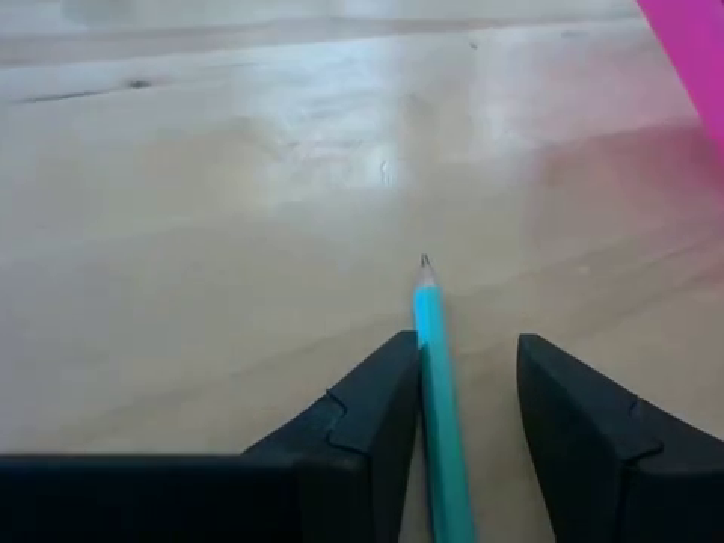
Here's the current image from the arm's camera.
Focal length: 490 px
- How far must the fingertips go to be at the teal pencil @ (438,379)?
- Approximately 0.9 in.
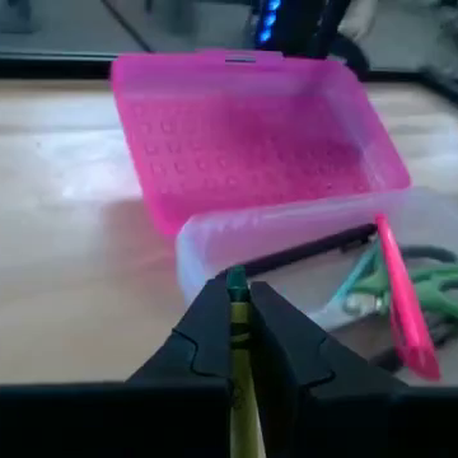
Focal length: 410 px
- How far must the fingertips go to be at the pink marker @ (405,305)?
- Approximately 5.7 in.
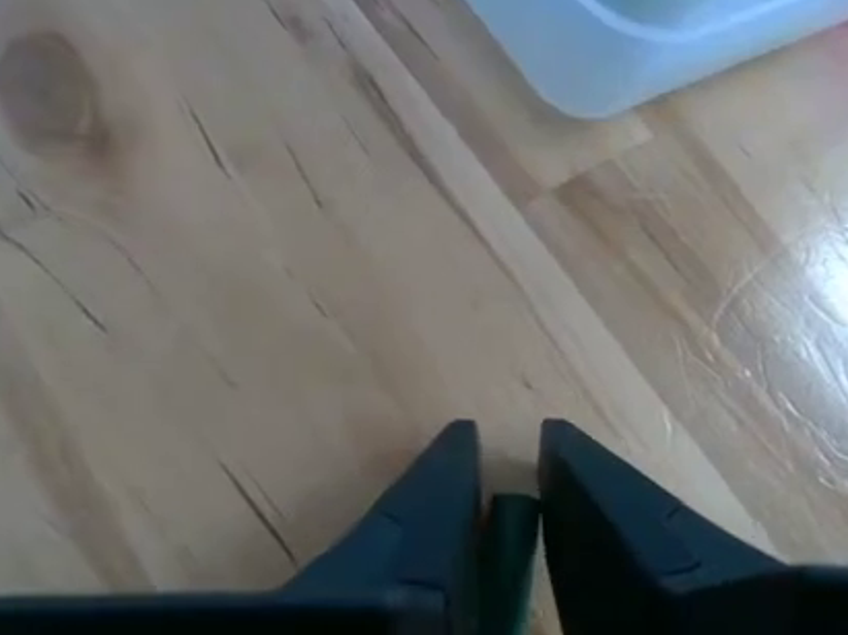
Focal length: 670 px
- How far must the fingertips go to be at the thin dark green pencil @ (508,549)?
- Approximately 0.6 in.
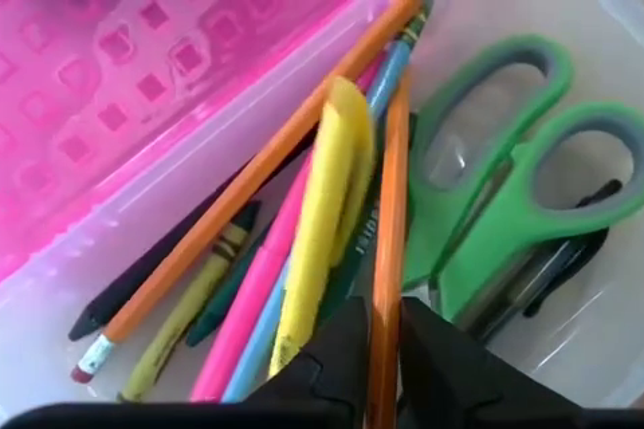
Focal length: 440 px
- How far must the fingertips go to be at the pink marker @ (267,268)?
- Approximately 1.5 in.
